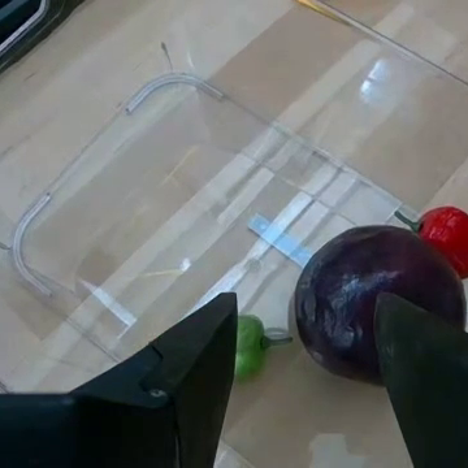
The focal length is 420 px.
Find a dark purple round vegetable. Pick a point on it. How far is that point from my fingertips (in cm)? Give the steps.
Where the fingertips would meet: at (310, 312), depth ~ 11.0 cm
Dark purple round vegetable: at (376, 260), depth ~ 15.9 cm
Ahead = object depth - fingertip depth = 15.9 - 11.0 = 4.9 cm
Right of the fingertips ~ 2.9 cm
Down from the fingertips ~ -1.1 cm
Total distance = sqrt(ahead**2 + right**2 + down**2) = sqrt(4.9**2 + 2.9**2 + (-1.1)**2) = 5.8 cm
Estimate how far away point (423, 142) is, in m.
0.234
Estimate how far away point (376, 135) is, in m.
0.235
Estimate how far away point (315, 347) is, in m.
0.164
